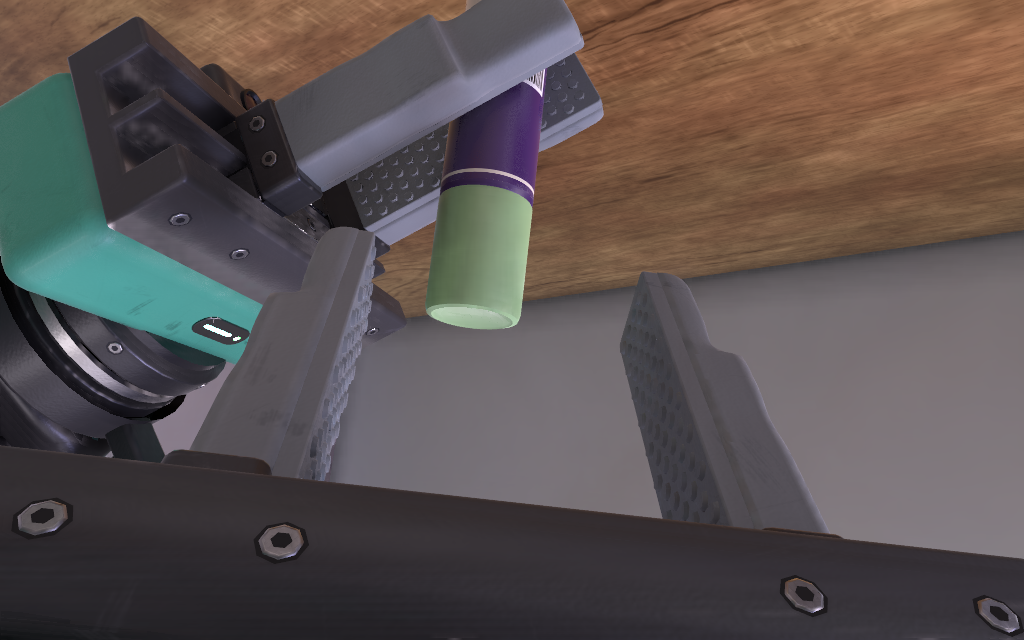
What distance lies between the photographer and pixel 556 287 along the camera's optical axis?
0.83m

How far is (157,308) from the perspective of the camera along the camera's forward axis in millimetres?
184

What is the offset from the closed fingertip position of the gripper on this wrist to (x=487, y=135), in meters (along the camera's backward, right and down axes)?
(-0.021, -0.004, -0.039)

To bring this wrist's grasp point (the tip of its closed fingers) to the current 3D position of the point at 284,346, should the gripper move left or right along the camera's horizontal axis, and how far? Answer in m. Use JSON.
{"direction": "left", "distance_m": 0.033}

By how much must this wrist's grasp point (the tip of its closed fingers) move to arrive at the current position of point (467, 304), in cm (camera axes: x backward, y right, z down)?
(-1.1, -0.8, 0.3)

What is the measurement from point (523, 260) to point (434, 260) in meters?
0.02

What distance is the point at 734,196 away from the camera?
56.7cm

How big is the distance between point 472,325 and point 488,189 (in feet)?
0.12

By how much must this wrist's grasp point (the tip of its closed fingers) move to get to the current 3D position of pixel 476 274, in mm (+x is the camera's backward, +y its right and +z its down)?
(-12, -6, -4)

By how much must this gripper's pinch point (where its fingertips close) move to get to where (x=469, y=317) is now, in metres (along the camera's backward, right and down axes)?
(-0.022, -0.008, 0.006)

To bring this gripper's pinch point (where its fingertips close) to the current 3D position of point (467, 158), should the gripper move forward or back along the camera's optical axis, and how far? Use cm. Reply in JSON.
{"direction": "forward", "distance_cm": 2.0}

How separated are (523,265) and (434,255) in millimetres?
22

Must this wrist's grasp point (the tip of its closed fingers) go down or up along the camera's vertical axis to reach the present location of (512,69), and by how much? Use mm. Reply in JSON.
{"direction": "up", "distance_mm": 53}

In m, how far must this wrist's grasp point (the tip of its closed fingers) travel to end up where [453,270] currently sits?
0.02

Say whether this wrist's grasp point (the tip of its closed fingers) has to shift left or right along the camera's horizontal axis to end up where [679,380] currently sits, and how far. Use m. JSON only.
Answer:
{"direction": "right", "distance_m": 0.030}

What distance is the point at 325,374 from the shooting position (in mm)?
113

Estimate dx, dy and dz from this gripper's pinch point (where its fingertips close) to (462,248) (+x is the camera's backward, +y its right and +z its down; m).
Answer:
(-0.014, -0.010, -0.011)

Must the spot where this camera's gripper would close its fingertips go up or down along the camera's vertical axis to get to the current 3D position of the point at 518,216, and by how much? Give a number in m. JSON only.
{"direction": "up", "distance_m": 0.019}

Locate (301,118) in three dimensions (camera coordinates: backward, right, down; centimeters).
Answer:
(-18.4, -5.1, -4.9)

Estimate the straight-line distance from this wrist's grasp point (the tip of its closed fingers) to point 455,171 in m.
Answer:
0.04
